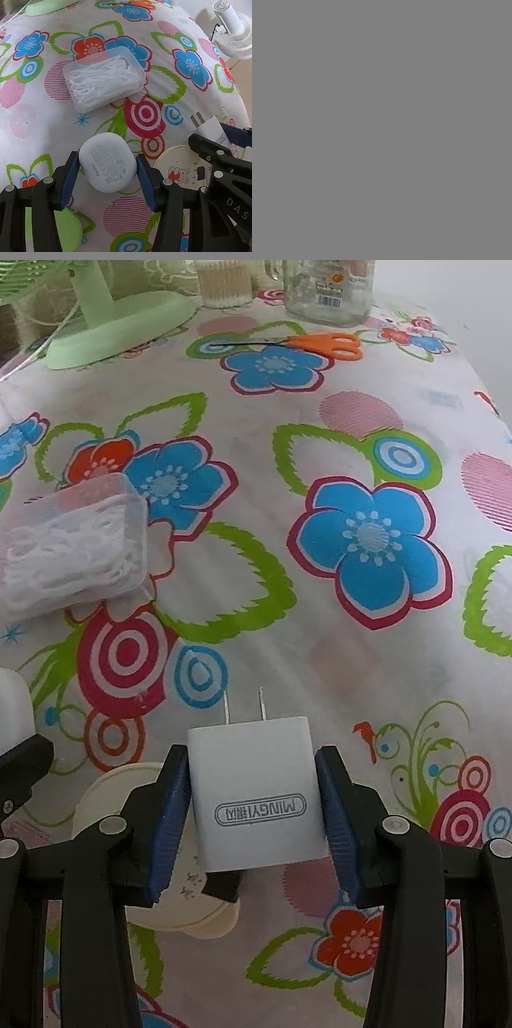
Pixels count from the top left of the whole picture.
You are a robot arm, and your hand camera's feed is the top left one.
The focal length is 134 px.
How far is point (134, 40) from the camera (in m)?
0.187
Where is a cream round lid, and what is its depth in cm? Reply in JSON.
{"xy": [177, 164], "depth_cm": 13.2}
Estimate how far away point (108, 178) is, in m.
0.101
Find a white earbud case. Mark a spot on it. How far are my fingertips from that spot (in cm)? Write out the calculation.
Where the fingertips would meet: at (106, 155), depth: about 13.1 cm
White earbud case: at (108, 166), depth: about 10.3 cm
Ahead = object depth - fingertip depth = 10.3 - 13.1 = -2.8 cm
Right of the fingertips: about 0.1 cm
Down from the fingertips: about 0.2 cm
Distance = sqrt(ahead^2 + right^2 + down^2) = sqrt((-2.8)^2 + 0.1^2 + 0.2^2) = 2.8 cm
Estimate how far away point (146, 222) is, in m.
0.121
